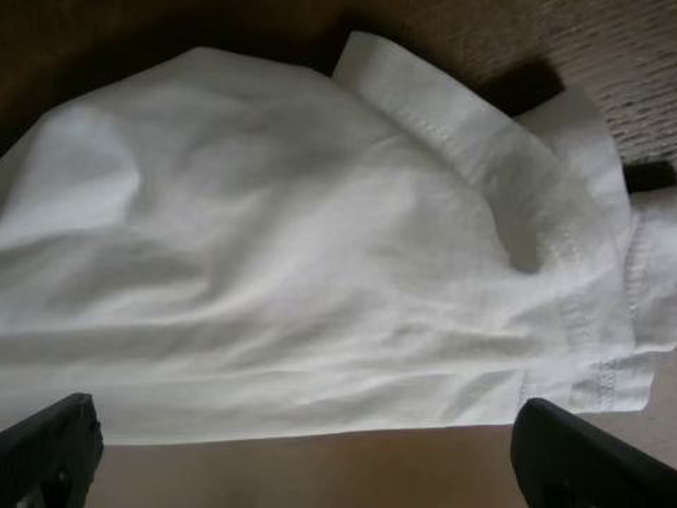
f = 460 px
How far does pixel [107, 75] lie from the point of view of this shot? I need it in m. Round it.
0.14 m
How far does pixel [399, 270] lie from the point of view of this shot? I need it in m. Round it.
0.17 m
How far does pixel [257, 124] lie from the point of view of this shot? I need it in m. Round it.
0.15 m
How far does pixel [436, 72] lie from the point of view of this shot? I need it in m. Round it.
0.14 m
How far does pixel [631, 243] lie from the point of view of this shot? I need it in m. Round it.
0.18 m
